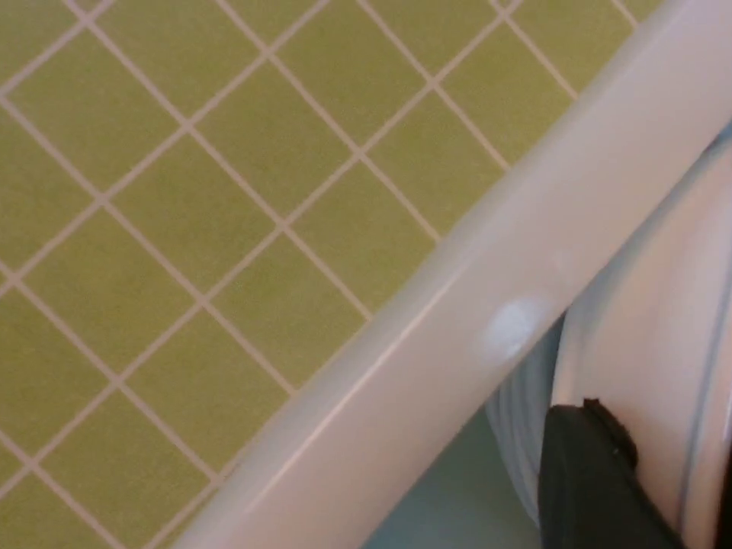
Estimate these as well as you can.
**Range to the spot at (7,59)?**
~23.9 cm

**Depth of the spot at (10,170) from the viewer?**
~23.9 cm

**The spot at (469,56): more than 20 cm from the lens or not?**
Yes

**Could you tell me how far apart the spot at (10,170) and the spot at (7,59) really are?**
~3.8 cm

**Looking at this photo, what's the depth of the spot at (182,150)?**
~24.9 cm

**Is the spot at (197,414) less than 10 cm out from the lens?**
No

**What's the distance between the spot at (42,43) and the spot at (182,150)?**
~5.9 cm

